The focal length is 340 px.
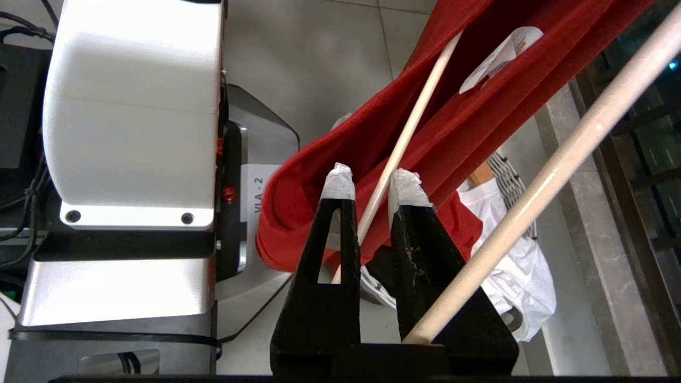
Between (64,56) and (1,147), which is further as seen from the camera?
(1,147)

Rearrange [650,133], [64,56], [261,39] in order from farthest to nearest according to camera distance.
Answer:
[261,39], [650,133], [64,56]

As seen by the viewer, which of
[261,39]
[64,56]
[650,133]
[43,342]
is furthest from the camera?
[261,39]

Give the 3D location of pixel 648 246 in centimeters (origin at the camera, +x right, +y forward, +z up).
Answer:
(62.1, 69.5, -10.7)

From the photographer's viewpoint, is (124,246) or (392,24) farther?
(392,24)

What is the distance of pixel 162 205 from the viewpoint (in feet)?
1.061

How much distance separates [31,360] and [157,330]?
0.090 m

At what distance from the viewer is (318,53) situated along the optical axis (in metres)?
0.997

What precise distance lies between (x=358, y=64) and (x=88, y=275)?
904 mm

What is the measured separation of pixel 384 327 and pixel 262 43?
817mm

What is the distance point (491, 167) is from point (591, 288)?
0.361 meters

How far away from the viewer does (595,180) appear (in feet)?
2.535

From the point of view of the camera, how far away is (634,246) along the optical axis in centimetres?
72.1

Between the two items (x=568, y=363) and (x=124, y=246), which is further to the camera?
(x=568, y=363)

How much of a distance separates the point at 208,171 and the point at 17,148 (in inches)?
6.34

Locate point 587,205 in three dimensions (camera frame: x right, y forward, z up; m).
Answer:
(0.535, 0.749, -0.025)

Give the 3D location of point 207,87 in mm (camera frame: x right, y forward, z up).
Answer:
(-69, 174, 54)

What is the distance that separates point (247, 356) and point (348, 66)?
80.4cm

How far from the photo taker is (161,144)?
0.223 m

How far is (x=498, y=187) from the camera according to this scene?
652 mm

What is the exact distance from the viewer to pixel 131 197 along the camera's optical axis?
0.301 metres

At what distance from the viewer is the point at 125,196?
11.59 inches

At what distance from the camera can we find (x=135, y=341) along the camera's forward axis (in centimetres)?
28.8
